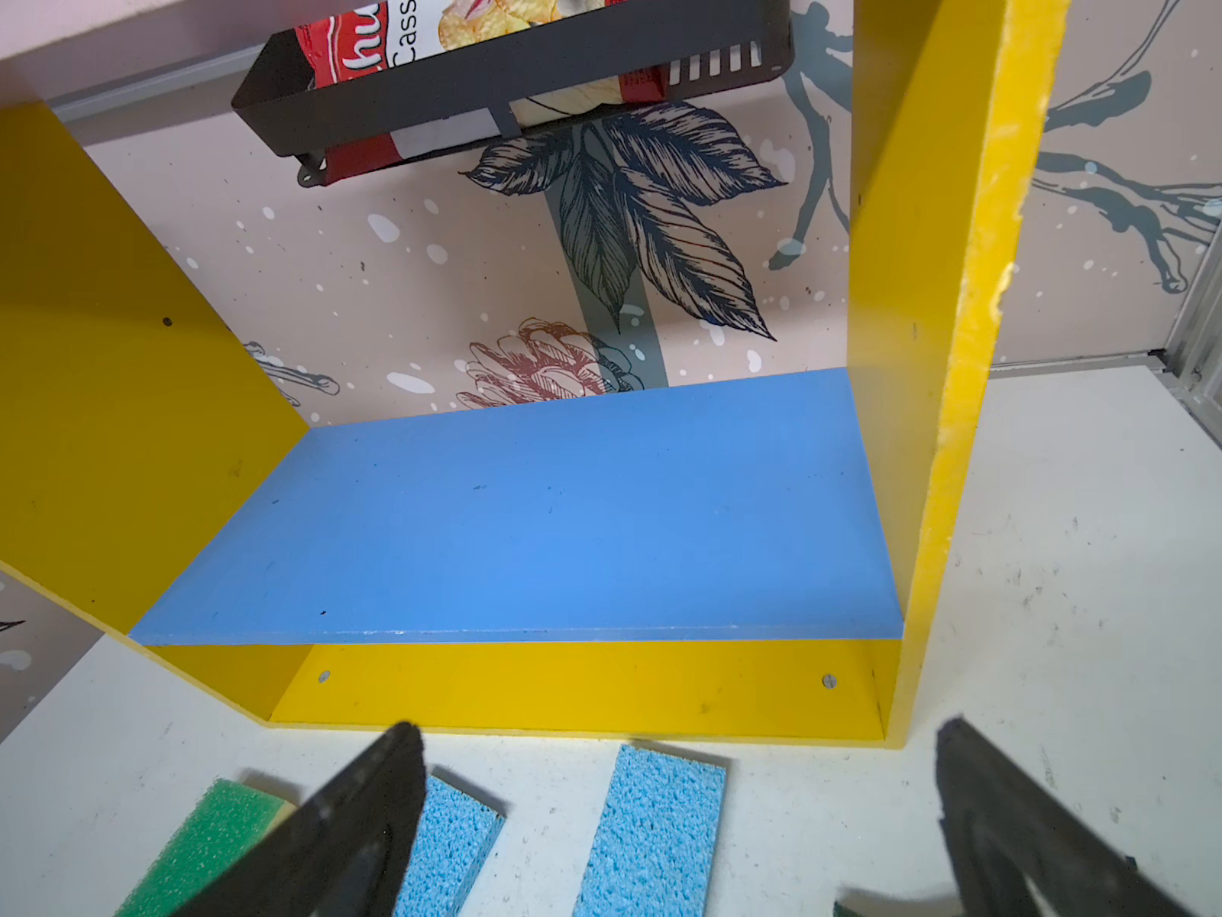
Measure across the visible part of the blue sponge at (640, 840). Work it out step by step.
True span: about 7.3 cm
Edge pixels: (597, 830), (711, 856)
Span in the image = sqrt((711 - 597)^2 + (856 - 830)^2) = 117 px
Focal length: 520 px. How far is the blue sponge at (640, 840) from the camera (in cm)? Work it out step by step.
Depth = focal length * true span / span in the image = 520 * 7.3 / 117 = 32.4 cm
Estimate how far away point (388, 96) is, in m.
0.34
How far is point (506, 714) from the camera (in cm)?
39.2
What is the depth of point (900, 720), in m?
0.31
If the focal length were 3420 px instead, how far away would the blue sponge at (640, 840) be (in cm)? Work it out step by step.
Depth = focal length * true span / span in the image = 3420 * 7.3 / 117 = 213.4 cm
